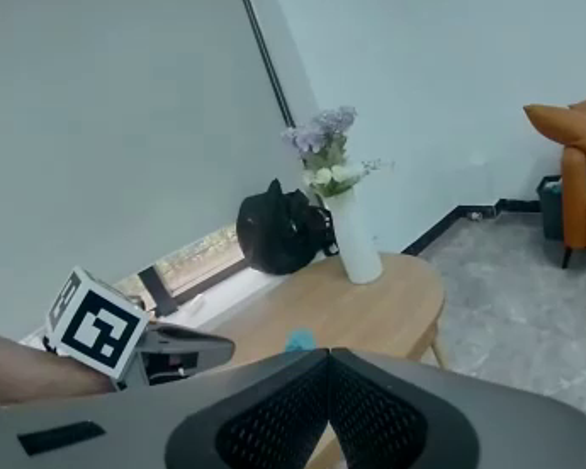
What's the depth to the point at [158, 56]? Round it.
Roughly 92 cm.

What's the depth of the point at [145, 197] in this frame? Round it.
Roughly 99 cm.

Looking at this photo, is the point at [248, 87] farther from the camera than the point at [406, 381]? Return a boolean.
True

